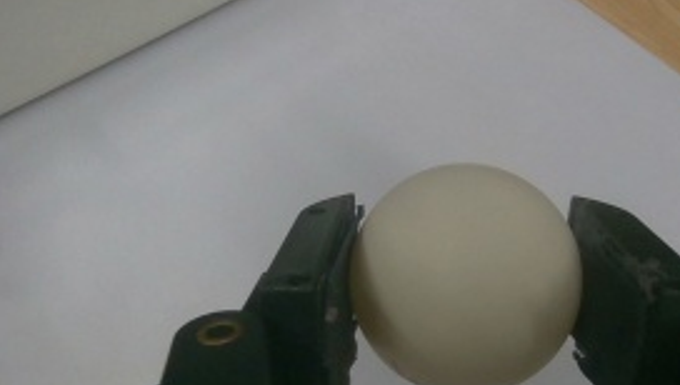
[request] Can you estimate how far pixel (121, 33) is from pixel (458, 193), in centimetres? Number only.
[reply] 26
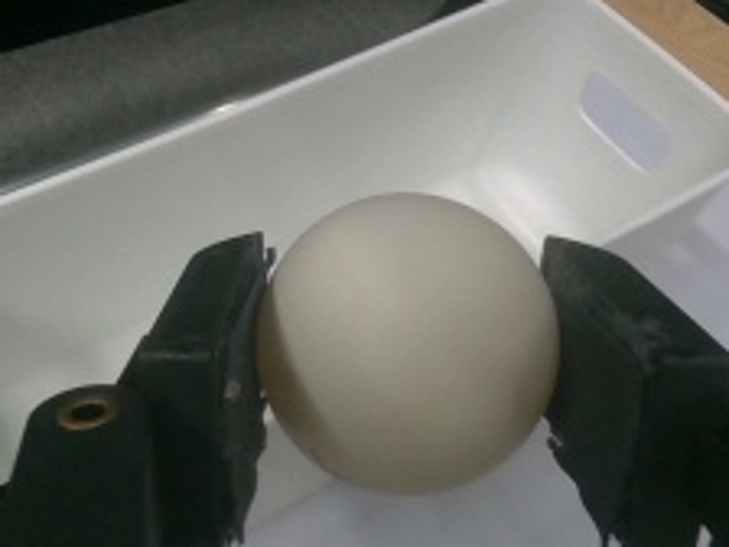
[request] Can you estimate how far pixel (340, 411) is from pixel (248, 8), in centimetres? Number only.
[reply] 144
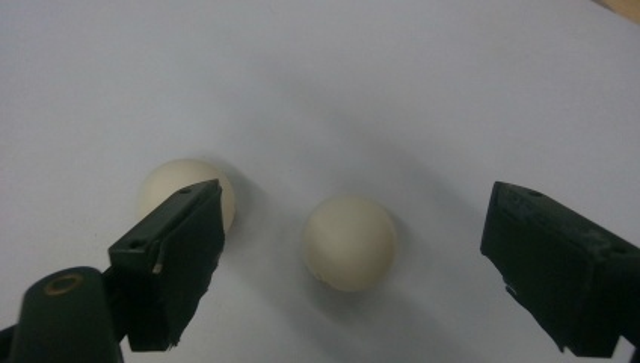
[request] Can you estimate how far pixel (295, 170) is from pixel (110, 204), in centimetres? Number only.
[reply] 9
